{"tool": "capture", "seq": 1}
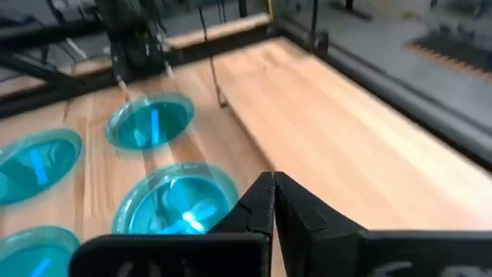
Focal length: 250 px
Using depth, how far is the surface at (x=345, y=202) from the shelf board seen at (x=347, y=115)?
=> 5.8 inches
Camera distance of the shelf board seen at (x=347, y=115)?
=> 14.3 inches
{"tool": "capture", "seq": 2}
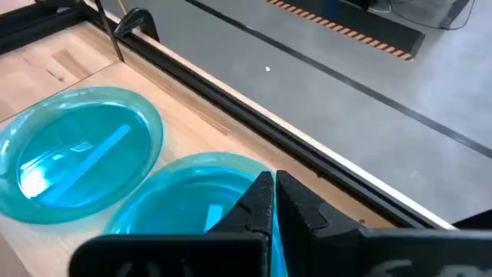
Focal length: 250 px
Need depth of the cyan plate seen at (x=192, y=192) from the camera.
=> 9.0 inches
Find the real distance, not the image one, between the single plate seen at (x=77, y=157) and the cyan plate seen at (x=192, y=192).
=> 4.9 inches
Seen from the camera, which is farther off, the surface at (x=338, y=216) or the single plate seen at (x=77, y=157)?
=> the single plate seen at (x=77, y=157)
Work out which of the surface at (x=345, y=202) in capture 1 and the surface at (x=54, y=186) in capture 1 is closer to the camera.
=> the surface at (x=345, y=202) in capture 1
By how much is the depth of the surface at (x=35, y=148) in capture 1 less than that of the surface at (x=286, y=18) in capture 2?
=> 66.7 inches
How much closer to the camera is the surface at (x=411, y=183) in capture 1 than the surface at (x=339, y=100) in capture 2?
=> 52.9 inches
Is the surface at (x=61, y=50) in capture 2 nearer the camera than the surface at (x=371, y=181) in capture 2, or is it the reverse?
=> the surface at (x=371, y=181) in capture 2
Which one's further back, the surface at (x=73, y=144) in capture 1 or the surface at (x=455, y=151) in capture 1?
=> the surface at (x=73, y=144) in capture 1
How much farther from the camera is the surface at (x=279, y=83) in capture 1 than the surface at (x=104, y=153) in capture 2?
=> 7.2 inches
